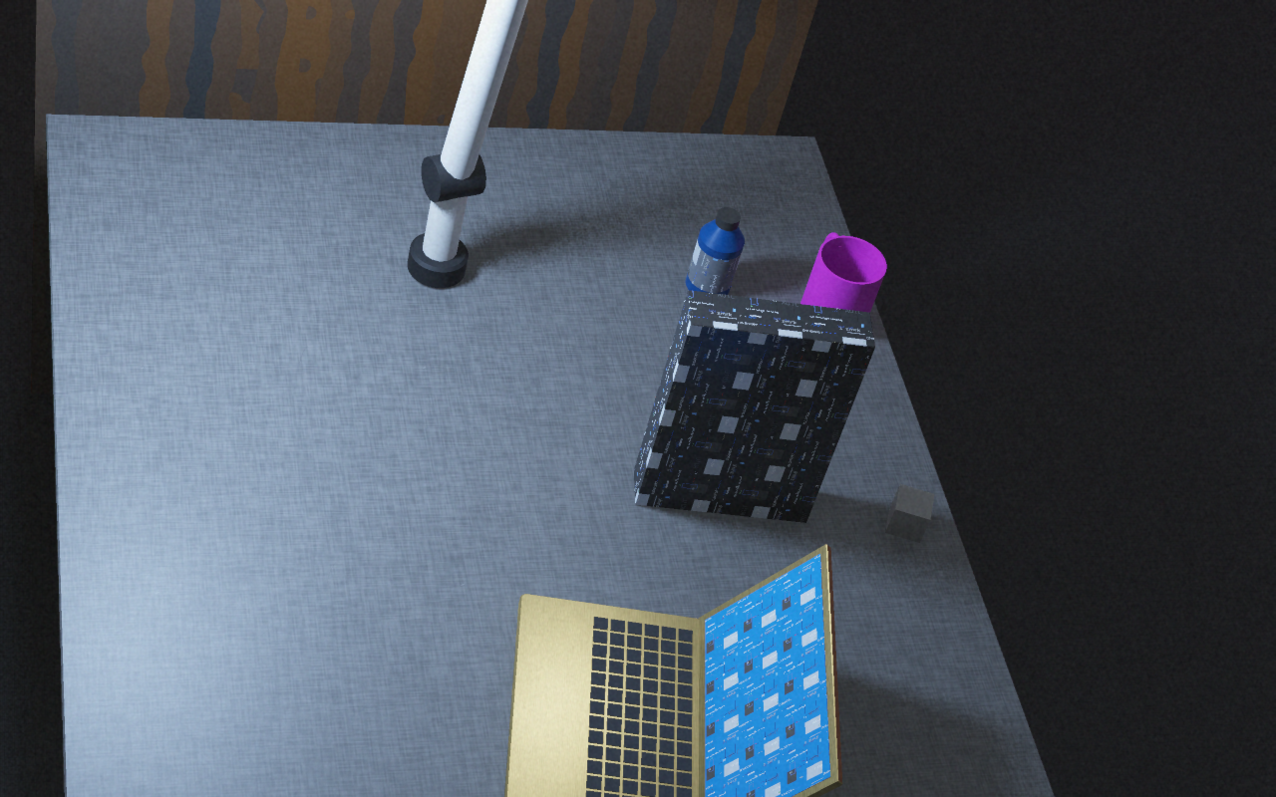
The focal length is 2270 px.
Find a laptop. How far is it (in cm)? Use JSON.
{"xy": [680, 695], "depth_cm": 243.8}
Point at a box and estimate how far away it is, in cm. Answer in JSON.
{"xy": [751, 405], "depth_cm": 251.6}
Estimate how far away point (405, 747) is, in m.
2.34
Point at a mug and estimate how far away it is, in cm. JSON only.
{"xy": [845, 274], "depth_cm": 292.2}
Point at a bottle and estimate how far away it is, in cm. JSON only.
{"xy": [717, 254], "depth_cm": 284.0}
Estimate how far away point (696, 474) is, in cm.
259.6
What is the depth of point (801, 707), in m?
2.31
